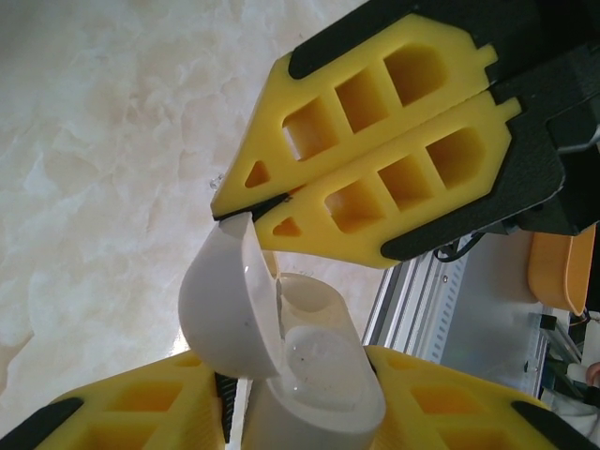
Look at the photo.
**What's the camera depth reading for the spot at pixel [176, 131]? A rough figure will do.**
Around 239 mm

**For this image, determine the depth of the spot at pixel [467, 37]. A rough figure will do.**
Around 69 mm

**What depth does the camera see the spot at pixel [487, 214] at? A rough figure will do.**
Around 77 mm

**Estimate how far from the lens the spot at pixel [250, 22] is. A rough figure will do.**
Around 275 mm

**The spot at pixel [177, 324] — depth? A rough figure will do.**
Around 241 mm

**Work out how far the spot at pixel [501, 204] is from the spot at pixel [176, 131]. A rough figure will do.**
Around 210 mm

**How far away does the spot at pixel [174, 404] sit from the point where this was shot? A rough figure will do.**
Around 63 mm

**what depth is the spot at pixel [501, 204] at
A rough figure will do.**
Around 76 mm

